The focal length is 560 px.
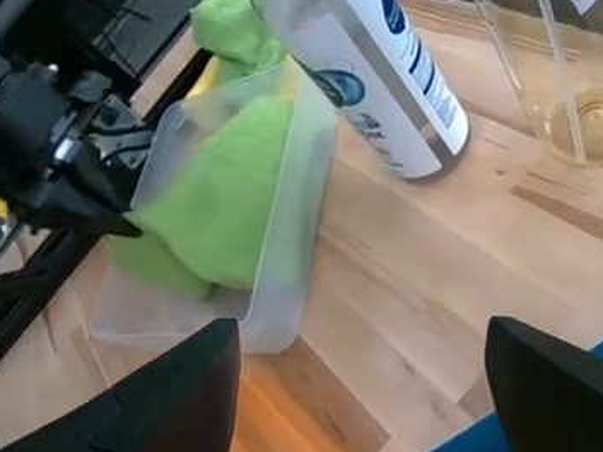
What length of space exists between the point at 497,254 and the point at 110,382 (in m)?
0.390

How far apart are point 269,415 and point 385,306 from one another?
122 mm

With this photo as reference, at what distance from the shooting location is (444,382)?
0.353 meters

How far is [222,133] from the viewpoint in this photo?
0.484 metres

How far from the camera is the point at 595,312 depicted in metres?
0.320

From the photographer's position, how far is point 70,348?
0.616 m

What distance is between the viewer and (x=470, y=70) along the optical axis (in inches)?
18.46

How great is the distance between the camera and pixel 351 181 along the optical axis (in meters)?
0.486

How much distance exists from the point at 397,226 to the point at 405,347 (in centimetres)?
10.0

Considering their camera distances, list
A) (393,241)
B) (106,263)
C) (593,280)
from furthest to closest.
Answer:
(106,263) > (393,241) > (593,280)

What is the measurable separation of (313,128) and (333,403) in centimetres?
23.6

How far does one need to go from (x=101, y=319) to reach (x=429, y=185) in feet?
0.998

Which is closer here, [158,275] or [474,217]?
[474,217]

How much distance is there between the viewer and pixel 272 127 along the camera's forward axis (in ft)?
1.579

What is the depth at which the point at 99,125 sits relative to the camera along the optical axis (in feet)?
2.446

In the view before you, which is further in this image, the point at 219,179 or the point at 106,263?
the point at 106,263

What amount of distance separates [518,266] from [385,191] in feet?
0.438

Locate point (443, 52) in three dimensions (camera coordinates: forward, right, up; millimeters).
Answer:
(498, 127, 155)

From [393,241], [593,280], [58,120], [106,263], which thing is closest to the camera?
[593,280]

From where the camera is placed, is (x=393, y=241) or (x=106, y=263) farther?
(x=106, y=263)

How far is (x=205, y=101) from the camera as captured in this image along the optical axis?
56.2 centimetres

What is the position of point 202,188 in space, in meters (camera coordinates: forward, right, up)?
(0.440, -0.077, 0.029)

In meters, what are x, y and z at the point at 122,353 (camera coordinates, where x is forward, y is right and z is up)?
(0.559, -0.180, -0.129)
